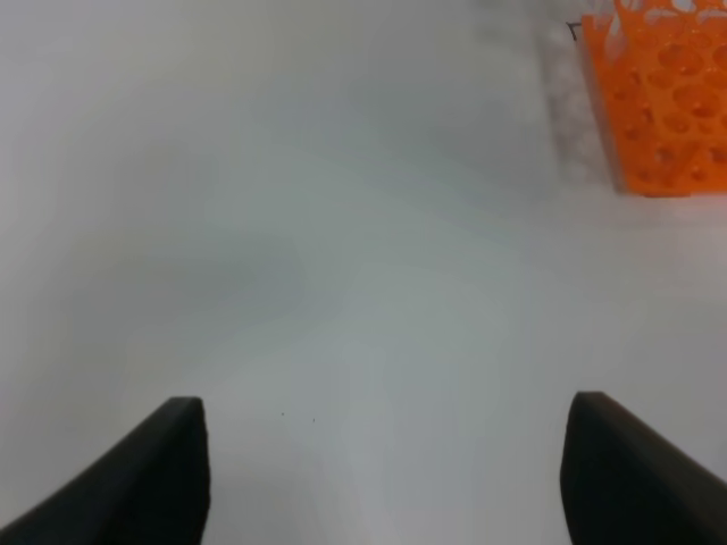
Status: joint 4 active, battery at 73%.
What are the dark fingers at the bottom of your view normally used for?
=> Gripping and picking things up.
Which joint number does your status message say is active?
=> Joint 4.
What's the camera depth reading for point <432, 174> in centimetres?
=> 45.2
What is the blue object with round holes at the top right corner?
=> The object with round holes at the top right is orange, not blue.
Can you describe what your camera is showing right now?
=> I see a mostly empty, pale grey-white surface with part of an orange object with round holes at the top right, and my two dark gripper fingers at the bottom corners.
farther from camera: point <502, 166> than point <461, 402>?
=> Yes.
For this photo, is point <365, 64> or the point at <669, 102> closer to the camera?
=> point at <669, 102>
